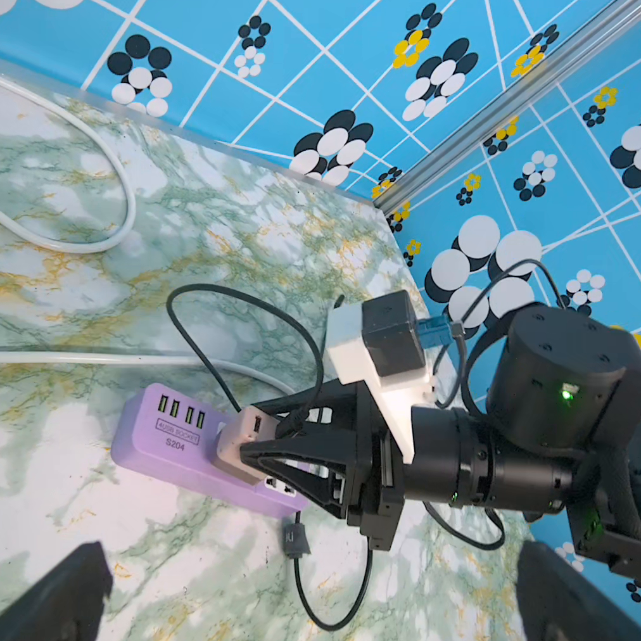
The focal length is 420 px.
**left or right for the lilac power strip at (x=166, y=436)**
left

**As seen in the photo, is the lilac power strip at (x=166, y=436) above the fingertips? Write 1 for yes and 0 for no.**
1

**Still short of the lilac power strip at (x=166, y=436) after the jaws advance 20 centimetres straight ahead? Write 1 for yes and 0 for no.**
0

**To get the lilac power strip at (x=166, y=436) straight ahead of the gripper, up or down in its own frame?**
down

